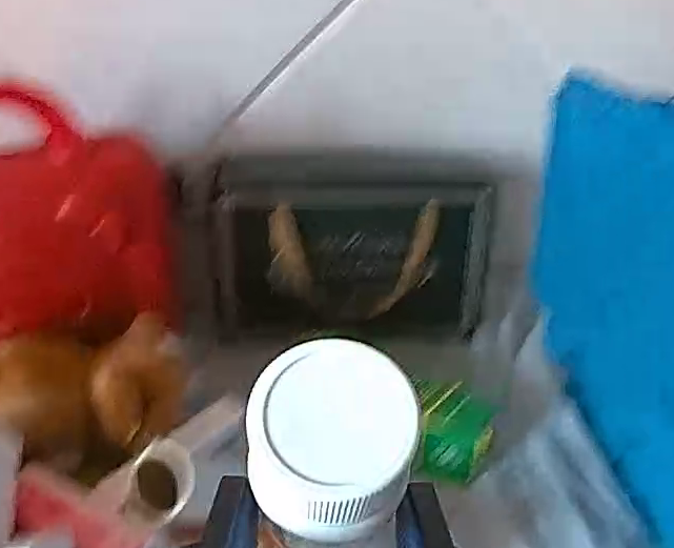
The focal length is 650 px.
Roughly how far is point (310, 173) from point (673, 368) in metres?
0.410

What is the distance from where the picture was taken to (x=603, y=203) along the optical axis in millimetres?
427

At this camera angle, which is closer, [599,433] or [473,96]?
[599,433]

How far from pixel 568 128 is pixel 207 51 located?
38.1 cm

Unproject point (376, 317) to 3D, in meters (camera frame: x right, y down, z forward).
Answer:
(0.041, 0.044, 0.655)

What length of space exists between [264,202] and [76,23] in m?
0.283

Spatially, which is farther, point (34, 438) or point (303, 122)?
point (303, 122)

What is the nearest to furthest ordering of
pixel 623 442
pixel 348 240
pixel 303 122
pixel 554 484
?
pixel 623 442, pixel 554 484, pixel 348 240, pixel 303 122

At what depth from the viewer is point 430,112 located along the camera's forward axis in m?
0.743

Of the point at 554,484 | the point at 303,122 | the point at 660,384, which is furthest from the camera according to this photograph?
the point at 303,122

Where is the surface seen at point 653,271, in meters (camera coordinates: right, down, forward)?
(0.194, -0.005, 0.364)

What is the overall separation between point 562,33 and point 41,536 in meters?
0.763

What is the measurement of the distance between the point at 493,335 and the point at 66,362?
446 millimetres

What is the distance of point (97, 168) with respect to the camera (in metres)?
0.499

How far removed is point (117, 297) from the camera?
0.516 m

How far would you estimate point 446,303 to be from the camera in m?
0.665

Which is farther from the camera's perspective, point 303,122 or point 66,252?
point 303,122

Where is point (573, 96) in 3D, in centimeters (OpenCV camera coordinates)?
(18.6, -14.3, 47.5)

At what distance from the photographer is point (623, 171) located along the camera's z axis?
395mm

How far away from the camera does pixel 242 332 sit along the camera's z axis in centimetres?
66.0

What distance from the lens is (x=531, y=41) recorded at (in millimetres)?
735

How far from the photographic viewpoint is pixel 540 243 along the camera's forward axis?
1.792 feet

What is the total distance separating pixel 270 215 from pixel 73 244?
0.627 ft
